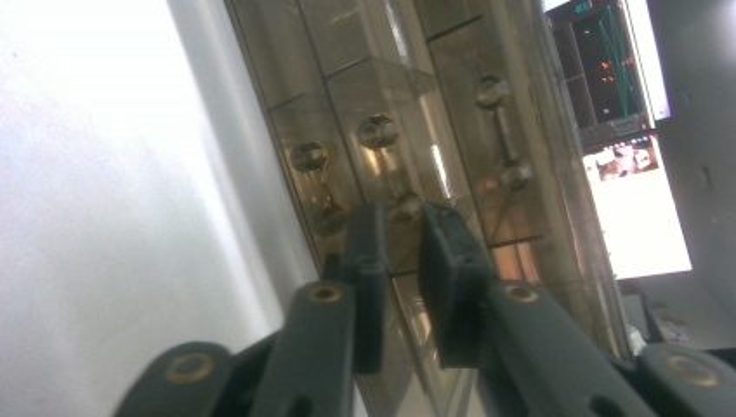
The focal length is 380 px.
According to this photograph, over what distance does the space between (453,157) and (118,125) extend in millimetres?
93

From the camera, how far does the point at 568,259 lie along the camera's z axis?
0.120 meters

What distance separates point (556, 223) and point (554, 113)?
34 millimetres

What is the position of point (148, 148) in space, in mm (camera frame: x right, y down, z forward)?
(-64, -18, 110)

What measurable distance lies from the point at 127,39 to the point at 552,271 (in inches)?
5.90

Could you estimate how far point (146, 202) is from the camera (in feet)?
0.348

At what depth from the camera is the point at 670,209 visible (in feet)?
7.061

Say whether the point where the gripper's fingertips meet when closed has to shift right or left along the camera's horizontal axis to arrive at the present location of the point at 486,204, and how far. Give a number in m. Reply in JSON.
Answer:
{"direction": "right", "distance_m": 0.031}

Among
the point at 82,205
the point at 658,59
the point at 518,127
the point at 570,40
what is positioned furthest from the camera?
the point at 658,59

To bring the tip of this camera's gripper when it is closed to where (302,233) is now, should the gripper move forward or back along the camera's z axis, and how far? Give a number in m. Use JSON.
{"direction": "forward", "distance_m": 0.046}

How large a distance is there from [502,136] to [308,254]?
0.091 meters

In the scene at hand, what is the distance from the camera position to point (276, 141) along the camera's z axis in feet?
0.493

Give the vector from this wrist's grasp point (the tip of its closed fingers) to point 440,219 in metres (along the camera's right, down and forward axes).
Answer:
(0.009, -0.004, -0.021)

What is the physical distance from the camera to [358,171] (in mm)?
124

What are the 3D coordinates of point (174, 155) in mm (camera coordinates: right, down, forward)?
(-60, -16, 117)

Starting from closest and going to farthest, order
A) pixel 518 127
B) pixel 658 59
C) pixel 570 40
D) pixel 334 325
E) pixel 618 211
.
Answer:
pixel 334 325 → pixel 518 127 → pixel 570 40 → pixel 618 211 → pixel 658 59

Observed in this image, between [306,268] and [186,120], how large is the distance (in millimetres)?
72

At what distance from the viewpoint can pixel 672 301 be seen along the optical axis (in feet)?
8.657

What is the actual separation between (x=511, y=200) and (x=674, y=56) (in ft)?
10.626

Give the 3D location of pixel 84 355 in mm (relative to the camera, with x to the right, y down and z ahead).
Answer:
(-65, 33, 85)

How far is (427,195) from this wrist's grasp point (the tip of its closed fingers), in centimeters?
1.4

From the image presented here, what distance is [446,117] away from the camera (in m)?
0.103

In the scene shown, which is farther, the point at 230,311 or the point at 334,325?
the point at 230,311

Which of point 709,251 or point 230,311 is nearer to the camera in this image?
point 230,311

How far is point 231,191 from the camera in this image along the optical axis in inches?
5.26

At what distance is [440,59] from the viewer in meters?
0.118

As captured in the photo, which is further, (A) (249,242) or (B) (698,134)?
(B) (698,134)
